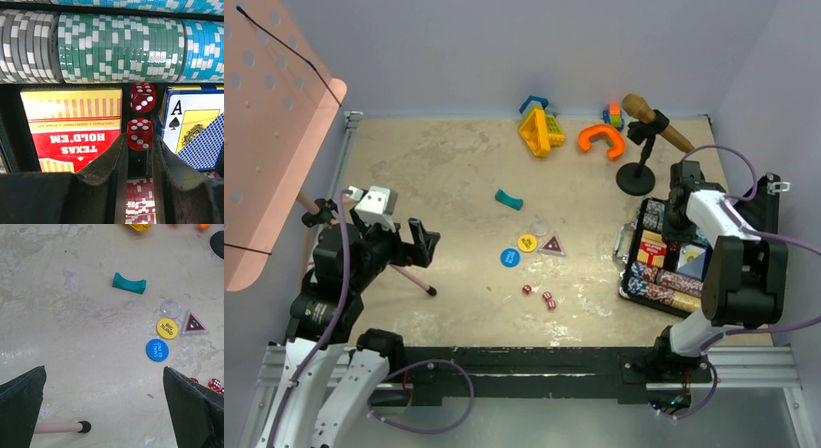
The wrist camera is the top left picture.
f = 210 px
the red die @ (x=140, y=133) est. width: 0.017 m
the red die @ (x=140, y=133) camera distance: 0.140 m
